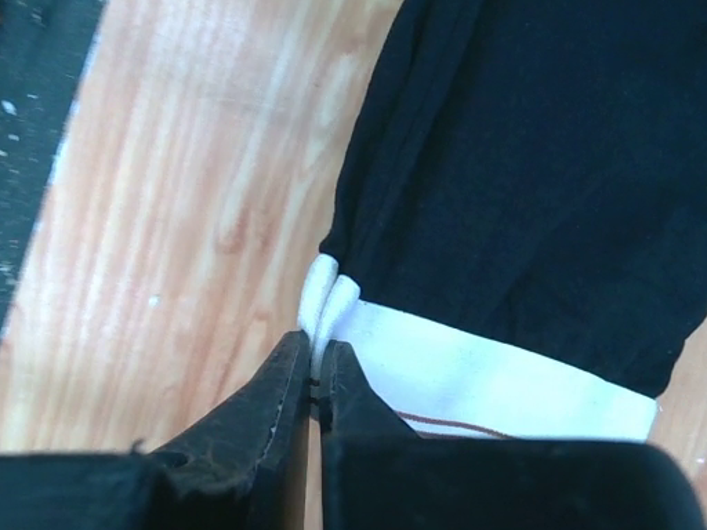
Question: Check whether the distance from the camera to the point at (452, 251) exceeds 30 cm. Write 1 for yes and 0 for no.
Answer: 0

